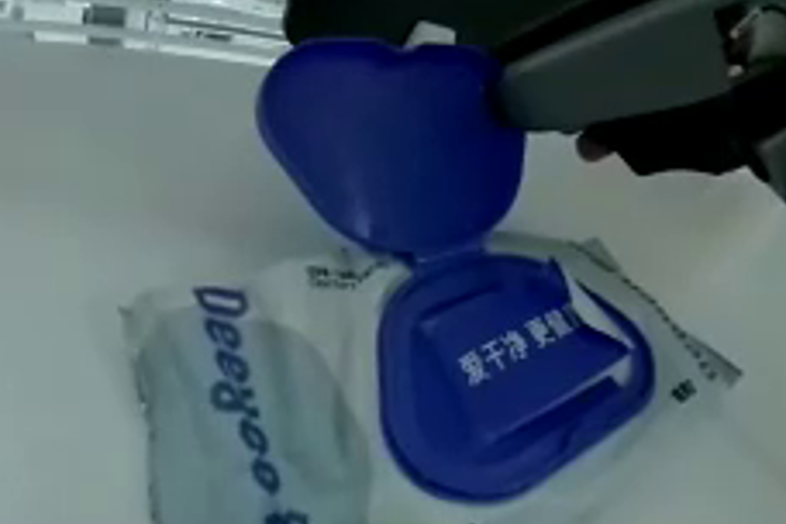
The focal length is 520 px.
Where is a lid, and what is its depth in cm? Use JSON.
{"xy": [391, 136], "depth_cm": 15.5}
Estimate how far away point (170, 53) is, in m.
0.303
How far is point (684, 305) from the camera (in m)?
0.254
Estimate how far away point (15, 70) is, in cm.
23.2
